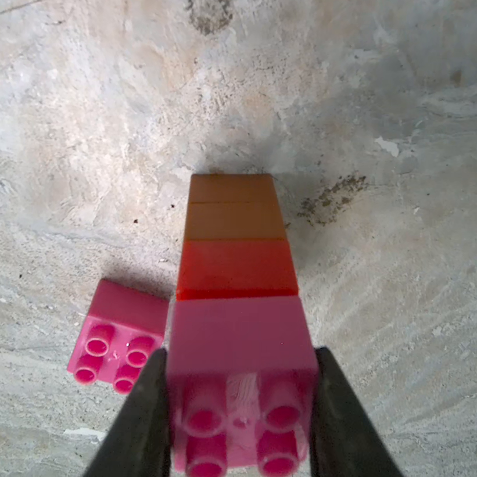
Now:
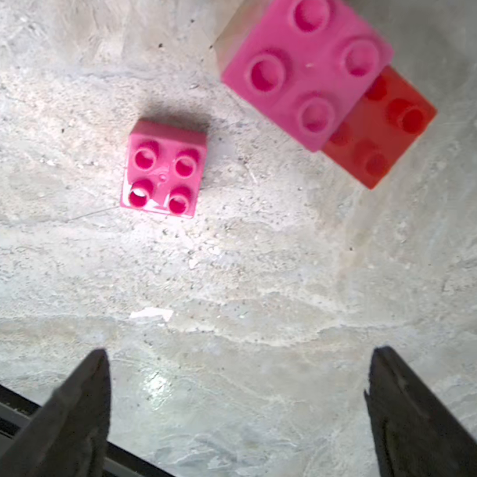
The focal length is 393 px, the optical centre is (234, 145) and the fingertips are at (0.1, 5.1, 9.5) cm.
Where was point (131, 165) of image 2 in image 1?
[83, 343]
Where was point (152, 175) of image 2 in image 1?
[103, 354]
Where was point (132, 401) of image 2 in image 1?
out of view
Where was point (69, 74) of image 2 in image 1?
[35, 230]
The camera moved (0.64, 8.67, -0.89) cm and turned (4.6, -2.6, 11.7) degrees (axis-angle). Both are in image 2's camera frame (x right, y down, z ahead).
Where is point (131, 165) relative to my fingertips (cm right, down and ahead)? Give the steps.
Same point in image 1: (83, 343)
Lens distortion: small
Corrected for the turn = (83, 343) rotated by (-4.6, 2.6, -11.7) degrees = (144, 407)
Parallax in y = 407 - 165 = 242 px
Pixels from centre = 407 - 145 = 262 px
Depth = (focal length * move down - pixels from centre * move ahead) / parallax = (393 * 8.67 - 262 * (-0.89)) / 242 = (3407.31 - (-233.18)) / 242 = 3640.49 / 242 = 15.0 cm
Right of the camera = (x - centre x) * depth / focal length = (131 - 234) * 15.0 / 393 = -3.9 cm
Down from the camera = (y - centre y) * depth / focal length = (165 - 145) * 15.0 / 393 = 0.8 cm
From the fingertips = (right, down, depth) - fingertips = (-3.9, 0.8, 15.0) - (0.1, 5.1, 9.5) = (-4.0, -4.3, 5.5) cm
Would the fingertips close on that exact spot? no
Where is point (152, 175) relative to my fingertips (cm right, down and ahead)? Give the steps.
Same point in image 1: (103, 354)
Lens distortion: small
Corrected for the turn = (103, 354) rotated by (-4.6, 2.6, -11.7) degrees = (166, 415)
Parallax in y = 415 - 175 = 240 px
Pixels from centre = 415 - 145 = 270 px
Depth = (focal length * move down - pixels from centre * move ahead) / parallax = (393 * 8.67 - 270 * (-0.89)) / 240 = (3407.31 - (-240.3)) / 240 = 3647.61 / 240 = 15.2 cm
Right of the camera = (x - centre x) * depth / focal length = (152 - 234) * 15.2 / 393 = -3.2 cm
Down from the camera = (y - centre y) * depth / focal length = (175 - 145) * 15.2 / 393 = 1.2 cm
From the fingertips = (right, down, depth) - fingertips = (-3.2, 1.2, 15.2) - (0.1, 5.1, 9.5) = (-3.3, -3.9, 5.7) cm
Would the fingertips close on that exact spot? no
